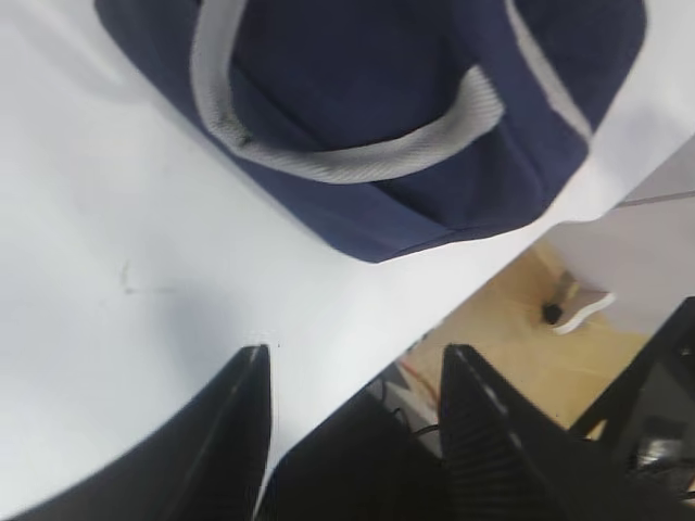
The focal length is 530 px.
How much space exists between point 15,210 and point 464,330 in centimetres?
102.1

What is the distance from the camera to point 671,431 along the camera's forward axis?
1.765 feet

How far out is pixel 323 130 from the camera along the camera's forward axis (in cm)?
22.9

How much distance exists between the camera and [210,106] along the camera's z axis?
228mm

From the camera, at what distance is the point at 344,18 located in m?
0.193

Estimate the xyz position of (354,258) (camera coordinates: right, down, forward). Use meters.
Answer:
(0.005, 0.012, 0.397)

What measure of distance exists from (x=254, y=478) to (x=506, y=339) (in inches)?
48.56

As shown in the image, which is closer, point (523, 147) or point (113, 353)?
point (523, 147)

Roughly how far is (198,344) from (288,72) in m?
0.199

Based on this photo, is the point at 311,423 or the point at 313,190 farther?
the point at 311,423

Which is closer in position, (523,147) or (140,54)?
(523,147)

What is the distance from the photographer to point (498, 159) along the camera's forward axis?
19.4cm

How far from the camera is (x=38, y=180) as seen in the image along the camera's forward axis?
31.4 cm

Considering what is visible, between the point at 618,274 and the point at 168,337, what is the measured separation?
44.01 inches

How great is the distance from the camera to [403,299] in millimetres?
411

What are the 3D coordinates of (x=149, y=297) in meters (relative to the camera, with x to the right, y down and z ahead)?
(-0.124, 0.035, 0.335)

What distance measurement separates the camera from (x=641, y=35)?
0.704ft

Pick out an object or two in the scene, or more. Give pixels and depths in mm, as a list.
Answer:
- handle [358,157]: 223 mm
